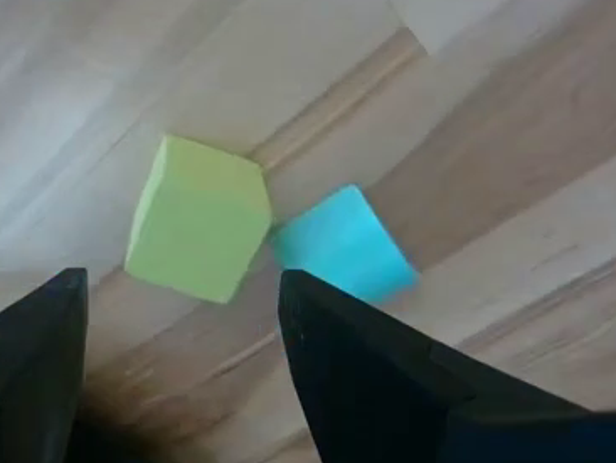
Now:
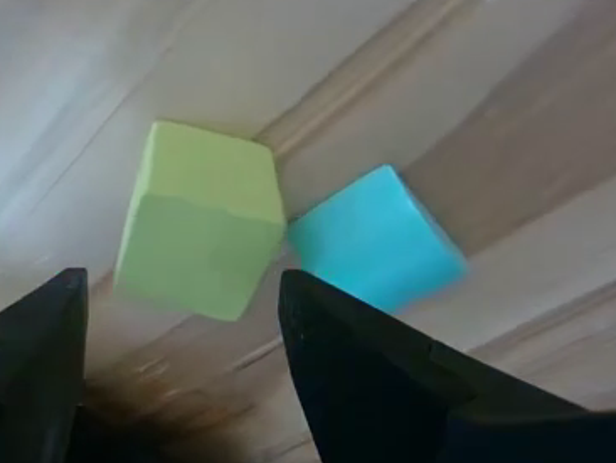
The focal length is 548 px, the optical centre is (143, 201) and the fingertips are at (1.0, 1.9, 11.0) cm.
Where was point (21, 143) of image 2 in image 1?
[49, 148]
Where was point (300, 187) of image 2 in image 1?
[284, 199]
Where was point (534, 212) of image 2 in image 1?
[471, 234]
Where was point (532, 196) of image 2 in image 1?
[469, 219]
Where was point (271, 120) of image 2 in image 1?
[261, 141]
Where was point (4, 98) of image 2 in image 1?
[39, 108]
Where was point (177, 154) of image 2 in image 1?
[184, 163]
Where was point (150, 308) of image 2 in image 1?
[142, 310]
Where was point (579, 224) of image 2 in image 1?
[507, 247]
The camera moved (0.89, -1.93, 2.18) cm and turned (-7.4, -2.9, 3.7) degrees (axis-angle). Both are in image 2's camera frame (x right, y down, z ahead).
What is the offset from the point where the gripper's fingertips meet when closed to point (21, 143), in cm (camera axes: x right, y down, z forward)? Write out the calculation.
Match in image 1: (49, 148)
Lens distortion: small
Without the rotation = (49, 148) rotated by (7.4, 2.9, -3.7) degrees = (70, 81)
Shift in y = 81 − 143 = -62 px
Pixels from centre = 81 − 201 = -120 px
Depth = (focal length × move down − pixels from centre × move ahead) ÷ shift = (548 × (-1.93) − (-120) × 2.18) ÷ (-62) = (-1057.64 − (-261.6)) ÷ (-62) = -796.04 ÷ (-62) = 12.8 cm
Right of the camera = (x − centre x) × depth ÷ focal length = (21 − 143) × 12.8 ÷ 548 = -2.8 cm
Down from the camera = (y − centre y) × depth ÷ focal length = (143 − 201) × 12.8 ÷ 548 = -1.4 cm
Offset = (right, down, depth) − fingertips = (-2.8, -1.4, 12.8) − (1.0, 1.9, 11.0) = (-3.8, -3.3, 1.8) cm
Between the fingers? no
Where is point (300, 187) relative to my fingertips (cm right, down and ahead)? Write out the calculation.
Match in image 1: (284, 199)
Lens distortion: small
Without the rotation = (284, 199) rotated by (7.4, 2.9, -3.7) degrees = (313, 117)
Shift in y = 117 − 187 = -70 px
Pixels from centre = 117 − 201 = -84 px
Depth = (focal length × move down − pixels from centre × move ahead) ÷ shift = (548 × (-1.93) − (-84) × 2.18) ÷ (-70) = (-1057.64 − (-183.12)) ÷ (-70) = -874.52 ÷ (-70) = 12.5 cm
Right of the camera = (x − centre x) × depth ÷ focal length = (300 − 143) × 12.5 ÷ 548 = 3.6 cm
Down from the camera = (y − centre y) × depth ÷ focal length = (187 − 201) × 12.5 ÷ 548 = -0.3 cm
Offset = (right, down, depth) − fingertips = (3.6, -0.3, 12.5) − (1.0, 1.9, 11.0) = (2.6, -2.2, 1.5) cm
Between the fingers? no
